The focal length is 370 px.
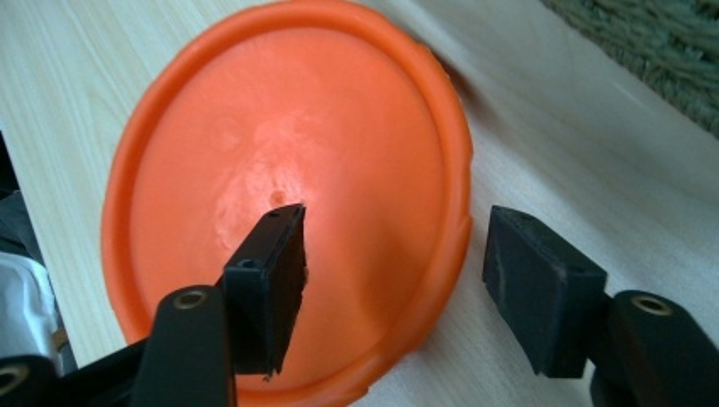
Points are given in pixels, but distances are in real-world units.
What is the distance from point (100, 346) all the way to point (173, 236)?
0.244 feet

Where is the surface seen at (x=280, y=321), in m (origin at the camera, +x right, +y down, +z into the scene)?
(-0.016, 0.025, 0.078)

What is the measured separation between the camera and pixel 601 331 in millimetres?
66

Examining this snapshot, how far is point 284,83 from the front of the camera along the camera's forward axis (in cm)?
14.0

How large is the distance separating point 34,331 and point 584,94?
0.367 m

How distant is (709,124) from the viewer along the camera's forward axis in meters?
0.102

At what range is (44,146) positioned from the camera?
0.216 metres

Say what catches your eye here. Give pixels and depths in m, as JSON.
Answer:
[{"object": "orange plate", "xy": [339, 128], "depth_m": 0.133}]

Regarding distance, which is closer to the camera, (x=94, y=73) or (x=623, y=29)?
(x=623, y=29)

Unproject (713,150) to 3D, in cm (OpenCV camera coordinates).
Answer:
(10.0, -1.5, 10.3)

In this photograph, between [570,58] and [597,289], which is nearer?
[597,289]

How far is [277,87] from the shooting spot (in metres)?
0.142

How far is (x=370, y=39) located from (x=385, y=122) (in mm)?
29

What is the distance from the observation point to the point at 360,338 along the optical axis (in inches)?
4.61

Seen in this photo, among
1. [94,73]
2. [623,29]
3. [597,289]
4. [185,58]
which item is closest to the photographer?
[597,289]

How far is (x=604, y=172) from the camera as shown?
111mm

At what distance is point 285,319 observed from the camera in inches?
3.22

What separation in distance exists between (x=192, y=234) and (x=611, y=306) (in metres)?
0.140
